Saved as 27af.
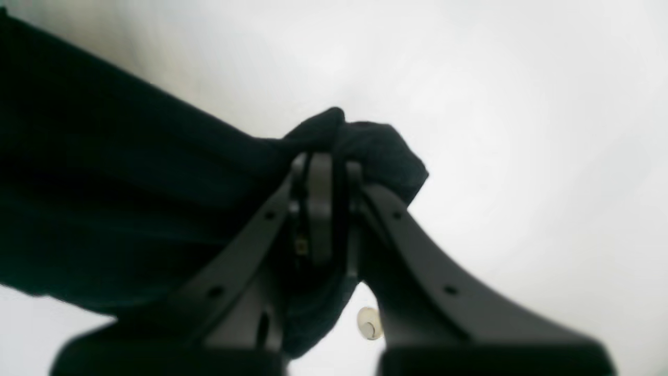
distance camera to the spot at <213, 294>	5.6 cm.
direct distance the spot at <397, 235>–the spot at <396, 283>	1.2 cm.
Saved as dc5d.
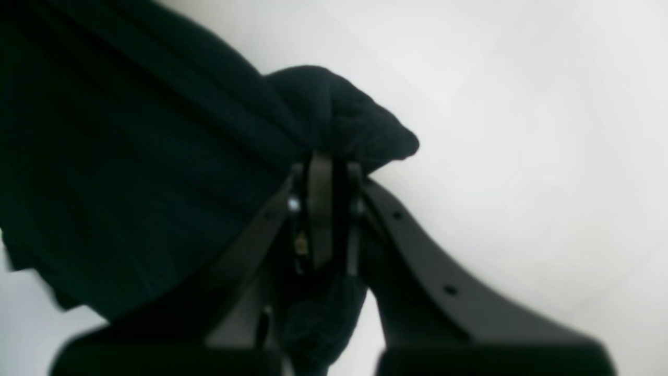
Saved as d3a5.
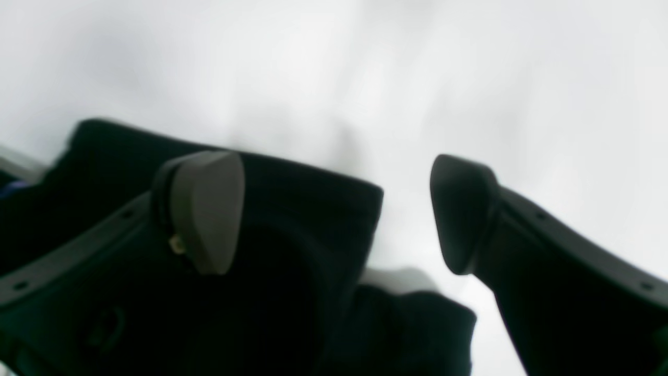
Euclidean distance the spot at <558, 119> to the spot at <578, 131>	1.7 cm.
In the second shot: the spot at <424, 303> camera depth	5.8 cm.
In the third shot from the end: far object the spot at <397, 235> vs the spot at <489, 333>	The spot at <397, 235>.
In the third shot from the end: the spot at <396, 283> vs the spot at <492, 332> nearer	The spot at <492, 332>.
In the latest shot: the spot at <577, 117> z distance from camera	19.8 cm.
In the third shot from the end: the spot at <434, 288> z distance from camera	5.7 cm.
